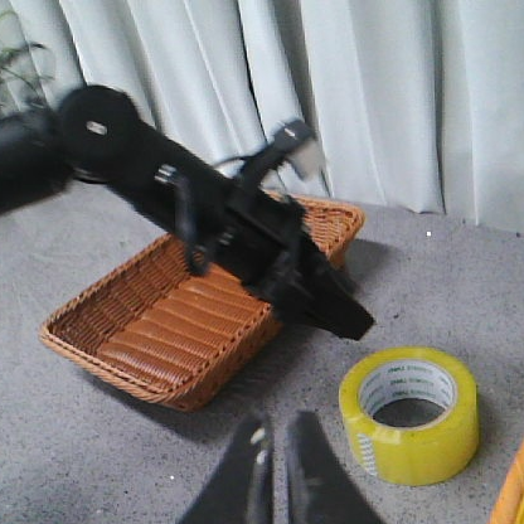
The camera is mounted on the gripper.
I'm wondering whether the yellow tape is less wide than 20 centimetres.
yes
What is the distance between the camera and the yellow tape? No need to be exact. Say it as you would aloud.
forty-seven centimetres
